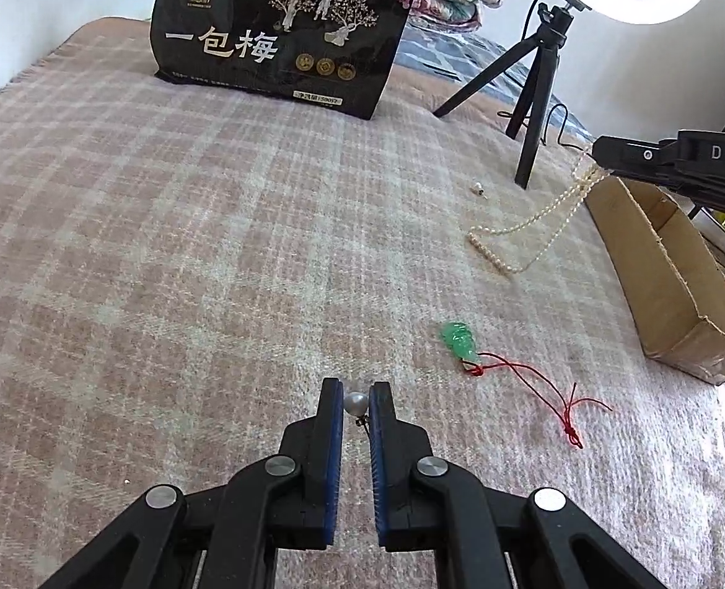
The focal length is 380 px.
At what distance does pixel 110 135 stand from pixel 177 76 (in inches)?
4.95

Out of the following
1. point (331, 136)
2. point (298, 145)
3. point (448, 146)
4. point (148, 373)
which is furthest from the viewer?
point (448, 146)

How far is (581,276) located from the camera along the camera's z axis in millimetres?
285

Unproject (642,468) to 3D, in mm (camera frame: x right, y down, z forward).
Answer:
(186, 114, 182)

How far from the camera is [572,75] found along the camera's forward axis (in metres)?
1.388

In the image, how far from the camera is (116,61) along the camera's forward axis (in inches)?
11.96

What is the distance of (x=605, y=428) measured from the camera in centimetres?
19.5

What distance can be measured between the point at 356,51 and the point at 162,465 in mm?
337

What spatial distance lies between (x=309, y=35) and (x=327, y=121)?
8.5 centimetres

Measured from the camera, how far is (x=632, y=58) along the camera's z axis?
1234 millimetres

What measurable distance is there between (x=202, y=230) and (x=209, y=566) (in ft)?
0.598

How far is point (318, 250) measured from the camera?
21.3cm

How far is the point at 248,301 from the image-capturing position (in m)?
0.179

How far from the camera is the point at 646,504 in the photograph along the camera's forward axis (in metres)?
0.167

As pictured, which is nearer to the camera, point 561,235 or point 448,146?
point 561,235

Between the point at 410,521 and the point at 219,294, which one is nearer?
the point at 410,521

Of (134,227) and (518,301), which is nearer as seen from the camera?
(134,227)

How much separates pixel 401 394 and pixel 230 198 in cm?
15.1

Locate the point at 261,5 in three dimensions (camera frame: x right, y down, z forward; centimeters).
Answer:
(-8.8, -25.8, 26.0)

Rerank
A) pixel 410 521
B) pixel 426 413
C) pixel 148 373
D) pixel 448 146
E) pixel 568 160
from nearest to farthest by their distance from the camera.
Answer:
pixel 410 521 → pixel 148 373 → pixel 426 413 → pixel 448 146 → pixel 568 160

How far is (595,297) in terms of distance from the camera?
0.274m

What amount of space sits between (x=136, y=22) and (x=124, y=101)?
0.912 feet

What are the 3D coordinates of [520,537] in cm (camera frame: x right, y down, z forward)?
(3.1, 4.7, 5.8)
